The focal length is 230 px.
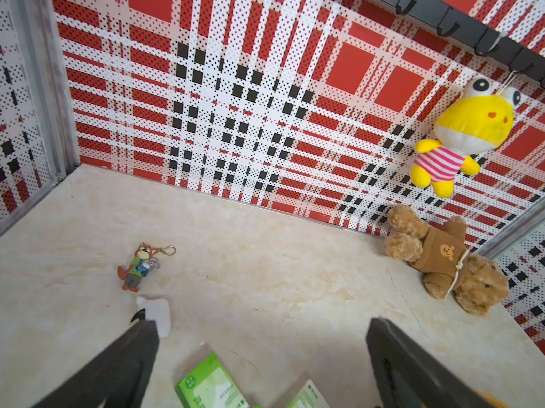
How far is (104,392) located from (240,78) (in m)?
0.478

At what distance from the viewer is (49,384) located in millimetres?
240

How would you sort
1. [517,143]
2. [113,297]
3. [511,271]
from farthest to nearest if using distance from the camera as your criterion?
[511,271] > [517,143] > [113,297]

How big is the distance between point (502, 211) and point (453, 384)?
35.31 inches

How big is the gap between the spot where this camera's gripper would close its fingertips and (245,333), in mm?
302

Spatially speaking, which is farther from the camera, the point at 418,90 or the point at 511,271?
the point at 511,271

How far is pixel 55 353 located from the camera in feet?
0.849

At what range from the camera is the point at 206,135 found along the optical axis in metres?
0.517

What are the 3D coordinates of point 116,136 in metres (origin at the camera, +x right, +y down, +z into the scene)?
(-0.352, -0.143, 0.494)

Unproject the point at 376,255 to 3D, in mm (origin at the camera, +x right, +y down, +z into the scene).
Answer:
(279, 131, 637)

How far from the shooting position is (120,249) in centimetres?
37.9

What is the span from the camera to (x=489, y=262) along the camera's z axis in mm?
569

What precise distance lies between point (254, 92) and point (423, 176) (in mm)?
400

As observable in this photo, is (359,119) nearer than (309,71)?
No

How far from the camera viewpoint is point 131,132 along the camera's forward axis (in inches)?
19.38

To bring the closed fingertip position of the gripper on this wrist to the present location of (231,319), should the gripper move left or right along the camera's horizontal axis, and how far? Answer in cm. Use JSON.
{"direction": "left", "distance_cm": 6.1}

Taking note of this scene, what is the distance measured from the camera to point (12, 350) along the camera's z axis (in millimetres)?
247

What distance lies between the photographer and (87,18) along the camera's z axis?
0.365m

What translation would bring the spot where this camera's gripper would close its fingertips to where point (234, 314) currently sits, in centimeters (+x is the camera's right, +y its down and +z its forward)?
(-5.9, 12.0, 27.9)

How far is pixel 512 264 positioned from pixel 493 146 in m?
0.494

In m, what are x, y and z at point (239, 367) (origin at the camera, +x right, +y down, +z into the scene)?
(-0.047, 0.215, 0.323)

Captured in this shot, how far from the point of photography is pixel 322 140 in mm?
550

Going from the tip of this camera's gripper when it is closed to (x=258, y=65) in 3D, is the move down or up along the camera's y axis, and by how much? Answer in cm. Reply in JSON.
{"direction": "up", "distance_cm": 29.9}

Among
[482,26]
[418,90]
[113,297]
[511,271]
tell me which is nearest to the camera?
[113,297]

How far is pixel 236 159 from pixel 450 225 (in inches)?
23.66

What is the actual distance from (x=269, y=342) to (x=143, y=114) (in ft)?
1.581

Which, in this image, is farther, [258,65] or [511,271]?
[511,271]
